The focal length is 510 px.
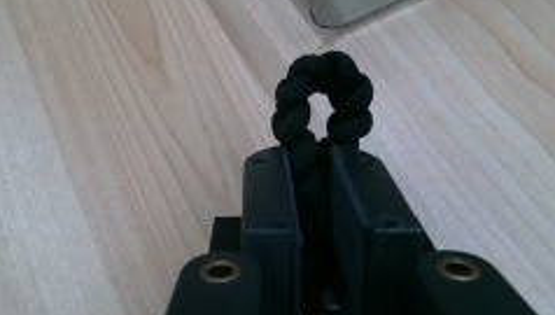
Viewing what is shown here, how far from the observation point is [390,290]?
7.6cm

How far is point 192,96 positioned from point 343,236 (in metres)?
0.09

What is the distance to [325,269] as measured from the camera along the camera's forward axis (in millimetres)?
93

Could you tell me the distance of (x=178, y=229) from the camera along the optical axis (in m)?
0.14

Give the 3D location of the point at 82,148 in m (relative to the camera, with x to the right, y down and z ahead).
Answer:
(-0.060, -0.003, 0.154)

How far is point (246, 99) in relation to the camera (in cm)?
16.3

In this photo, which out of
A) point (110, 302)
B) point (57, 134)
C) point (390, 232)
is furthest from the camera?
point (57, 134)

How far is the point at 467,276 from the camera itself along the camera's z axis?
0.07 m

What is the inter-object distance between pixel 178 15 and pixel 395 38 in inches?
2.97

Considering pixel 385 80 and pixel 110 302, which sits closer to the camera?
pixel 110 302

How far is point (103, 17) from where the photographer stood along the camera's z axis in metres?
0.17

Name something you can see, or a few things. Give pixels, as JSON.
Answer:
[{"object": "black braided cord", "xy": [322, 103]}]

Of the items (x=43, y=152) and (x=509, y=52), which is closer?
(x=43, y=152)

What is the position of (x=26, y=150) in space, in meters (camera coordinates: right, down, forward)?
(-0.077, -0.002, 0.153)

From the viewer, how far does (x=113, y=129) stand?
6.17 inches

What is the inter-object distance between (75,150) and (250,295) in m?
0.11

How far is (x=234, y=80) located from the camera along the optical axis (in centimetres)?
16.6
